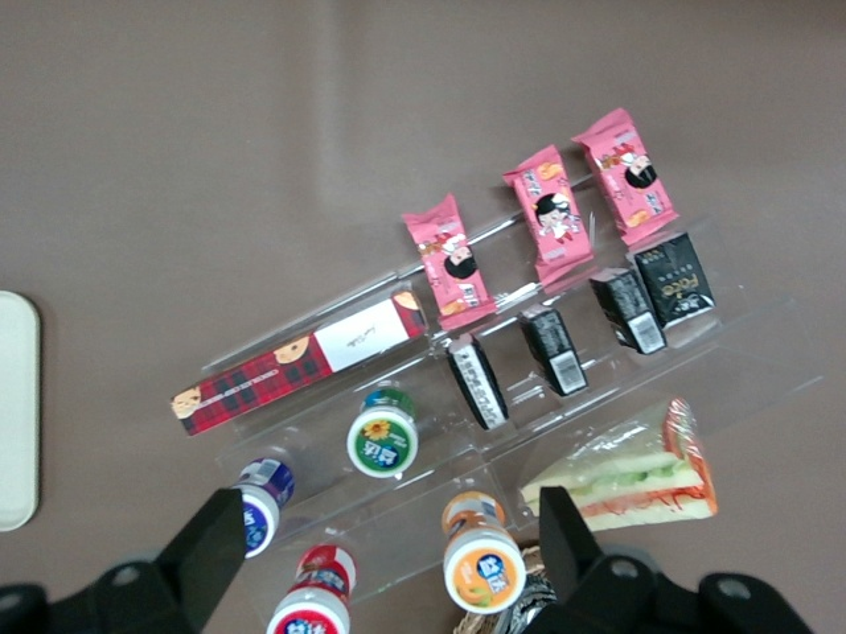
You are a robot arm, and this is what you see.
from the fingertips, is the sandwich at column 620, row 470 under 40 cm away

Yes.

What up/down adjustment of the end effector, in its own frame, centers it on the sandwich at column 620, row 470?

Down 7.6 cm.

